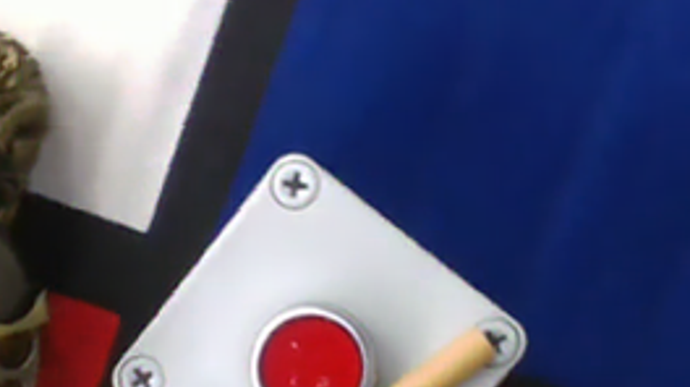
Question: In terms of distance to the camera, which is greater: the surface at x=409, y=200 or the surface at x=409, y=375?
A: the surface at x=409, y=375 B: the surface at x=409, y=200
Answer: B

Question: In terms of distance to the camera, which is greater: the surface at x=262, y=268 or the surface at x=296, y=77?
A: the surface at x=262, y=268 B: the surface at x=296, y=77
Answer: B

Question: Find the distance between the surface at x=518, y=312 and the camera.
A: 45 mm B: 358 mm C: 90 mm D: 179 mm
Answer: B

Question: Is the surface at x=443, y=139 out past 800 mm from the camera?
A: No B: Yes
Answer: A

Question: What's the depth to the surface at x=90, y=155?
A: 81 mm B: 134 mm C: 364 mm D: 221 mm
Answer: C

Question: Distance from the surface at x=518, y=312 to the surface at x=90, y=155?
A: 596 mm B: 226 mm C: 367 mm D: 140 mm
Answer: D

